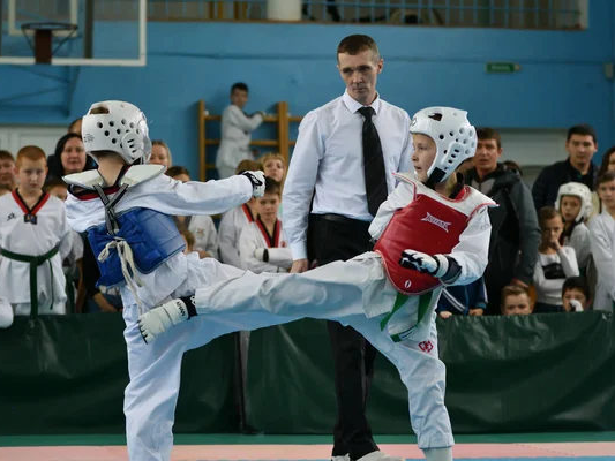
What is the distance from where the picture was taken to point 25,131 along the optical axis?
14.1 meters

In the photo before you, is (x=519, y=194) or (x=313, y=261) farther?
(x=519, y=194)

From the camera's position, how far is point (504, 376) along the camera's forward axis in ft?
24.7

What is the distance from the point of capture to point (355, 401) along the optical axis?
17.3 ft

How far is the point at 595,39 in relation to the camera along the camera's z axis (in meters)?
15.7

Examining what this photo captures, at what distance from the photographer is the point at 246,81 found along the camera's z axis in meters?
14.7

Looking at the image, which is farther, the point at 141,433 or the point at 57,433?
the point at 57,433

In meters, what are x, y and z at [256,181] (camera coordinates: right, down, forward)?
(-0.24, -0.23, 4.84)

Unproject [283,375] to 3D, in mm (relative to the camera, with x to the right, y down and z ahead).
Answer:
(-176, 1053, 7381)

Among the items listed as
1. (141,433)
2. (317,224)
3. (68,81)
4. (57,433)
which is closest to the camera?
(141,433)

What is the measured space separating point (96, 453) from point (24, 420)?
1241 mm

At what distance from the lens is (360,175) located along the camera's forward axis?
5524 mm

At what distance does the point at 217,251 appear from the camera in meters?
8.56

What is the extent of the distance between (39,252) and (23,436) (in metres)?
1.33

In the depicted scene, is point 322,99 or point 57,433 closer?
point 57,433

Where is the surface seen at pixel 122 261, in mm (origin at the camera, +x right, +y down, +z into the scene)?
(-835, 138, 4582)

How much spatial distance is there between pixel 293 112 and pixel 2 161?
646 cm

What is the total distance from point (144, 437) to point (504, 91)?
39.2 ft

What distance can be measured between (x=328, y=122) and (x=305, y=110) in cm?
933

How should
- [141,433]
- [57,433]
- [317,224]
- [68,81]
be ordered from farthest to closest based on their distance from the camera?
1. [68,81]
2. [57,433]
3. [317,224]
4. [141,433]

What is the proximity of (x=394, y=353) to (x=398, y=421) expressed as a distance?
283cm

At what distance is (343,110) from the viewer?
5.65 meters

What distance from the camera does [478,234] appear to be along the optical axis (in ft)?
15.3
